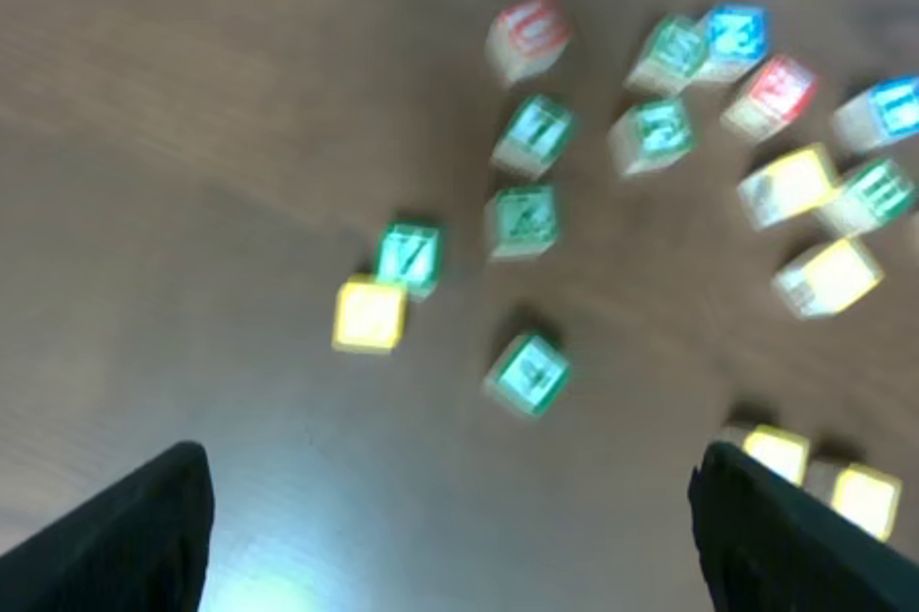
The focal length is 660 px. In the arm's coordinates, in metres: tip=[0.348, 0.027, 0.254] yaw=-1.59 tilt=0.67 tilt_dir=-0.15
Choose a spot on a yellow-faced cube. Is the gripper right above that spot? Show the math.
Yellow-faced cube: pixel (373, 303)
Where the gripper would land: (395, 408)
Offset right in the image ≈ -0.013 m
Offset up in the image ≈ 0.053 m
Image right, in the arm's axes = (cos(yaw), sin(yaw)) = (cos(-1.59), sin(-1.59)) = (-0.019, -1.000)
Image up, in the arm's axes = (-sin(yaw), cos(yaw)) = (1.000, -0.019)
Move = offset right · image right + offset up · image up = -0.013 · (-0.019, -1.000) + 0.053 · (1.000, -0.019) = (0.053, 0.012) m
Target = tip + move = (0.348, 0.027) + (0.053, 0.012) = (0.401, 0.039) m
Length of the move = √(0.053² + 0.012²) = 0.054 m
Lined up (within 0.02 m)? 0.054 ≥ 0.02, so no
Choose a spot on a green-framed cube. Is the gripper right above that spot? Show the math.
Green-framed cube: pixel (521, 218)
Where the gripper would land: (395, 408)
Offset right in the image ≈ 0.062 m
Offset up in the image ≈ 0.098 m
Image right, in the arm's axes = (cos(yaw), sin(yaw)) = (cos(-1.59), sin(-1.59)) = (-0.019, -1.000)
Image up, in the arm's axes = (-sin(yaw), cos(yaw)) = (1.000, -0.019)
Move = offset right · image right + offset up · image up = 0.062 · (-0.019, -1.000) + 0.098 · (1.000, -0.019) = (0.097, -0.064) m
Target = tip + move = (0.348, 0.027) + (0.097, -0.064) = (0.445, -0.037) m
Length of the move = √(0.097² + (-0.064)²) = 0.116 m
Lined up (within 0.02 m)? 0.116 ≥ 0.02, so no
